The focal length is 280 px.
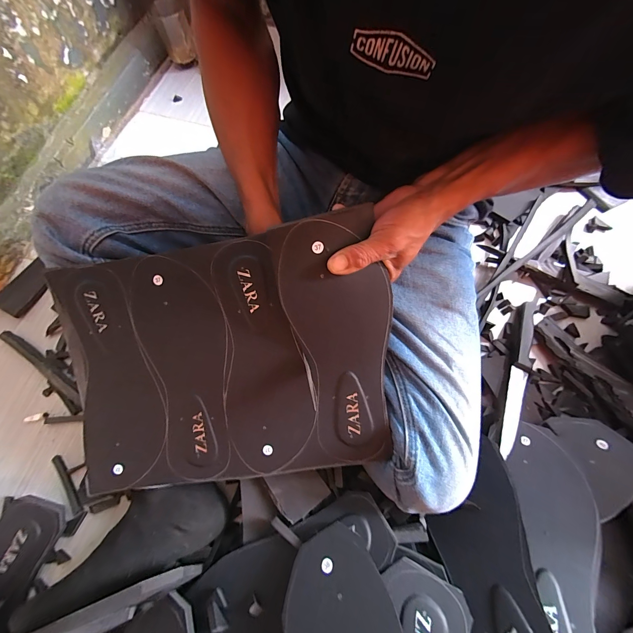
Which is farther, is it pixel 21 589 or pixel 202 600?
pixel 21 589

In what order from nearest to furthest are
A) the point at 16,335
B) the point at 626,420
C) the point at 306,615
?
the point at 306,615 < the point at 626,420 < the point at 16,335

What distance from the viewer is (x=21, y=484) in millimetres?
393

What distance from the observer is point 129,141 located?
60.4 cm

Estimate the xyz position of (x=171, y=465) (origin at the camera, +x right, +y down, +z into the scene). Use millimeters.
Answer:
(-163, 168, 318)

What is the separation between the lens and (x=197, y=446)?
317mm

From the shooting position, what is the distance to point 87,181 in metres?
0.318

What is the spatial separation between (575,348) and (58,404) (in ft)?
2.557

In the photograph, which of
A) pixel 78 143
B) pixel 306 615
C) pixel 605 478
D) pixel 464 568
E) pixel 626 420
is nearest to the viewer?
pixel 306 615

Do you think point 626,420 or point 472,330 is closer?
point 472,330

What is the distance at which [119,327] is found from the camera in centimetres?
31.1

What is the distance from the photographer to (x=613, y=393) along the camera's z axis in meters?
0.390

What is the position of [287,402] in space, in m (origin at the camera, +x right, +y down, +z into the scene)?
(-0.031, 0.093, 0.304)

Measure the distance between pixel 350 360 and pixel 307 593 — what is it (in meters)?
0.220

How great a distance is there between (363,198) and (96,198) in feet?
1.001

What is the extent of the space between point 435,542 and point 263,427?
8.89 inches

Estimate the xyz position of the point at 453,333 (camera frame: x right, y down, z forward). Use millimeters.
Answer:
(158, 19, 326)

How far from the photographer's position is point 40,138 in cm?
53.2

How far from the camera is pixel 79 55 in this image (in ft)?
1.834

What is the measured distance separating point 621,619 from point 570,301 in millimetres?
388

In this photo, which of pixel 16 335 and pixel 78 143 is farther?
pixel 78 143

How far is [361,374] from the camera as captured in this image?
292 millimetres

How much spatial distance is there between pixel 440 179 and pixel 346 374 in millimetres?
208
